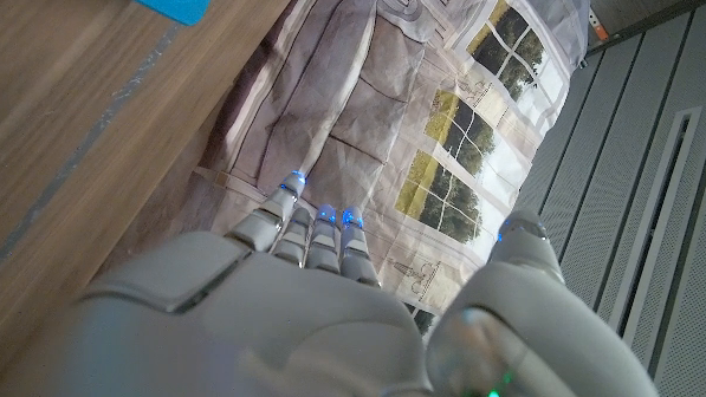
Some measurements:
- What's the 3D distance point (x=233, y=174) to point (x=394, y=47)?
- About 0.517 meters
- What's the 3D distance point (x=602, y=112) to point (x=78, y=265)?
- About 2.390 meters
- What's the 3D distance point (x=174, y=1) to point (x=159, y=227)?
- About 0.415 meters
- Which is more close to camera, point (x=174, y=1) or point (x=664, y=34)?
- Point (x=174, y=1)
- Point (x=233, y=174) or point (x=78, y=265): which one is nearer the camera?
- Point (x=78, y=265)
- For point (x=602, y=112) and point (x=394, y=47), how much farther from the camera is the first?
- About 0.925 meters
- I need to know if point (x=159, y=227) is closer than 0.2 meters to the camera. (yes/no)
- No
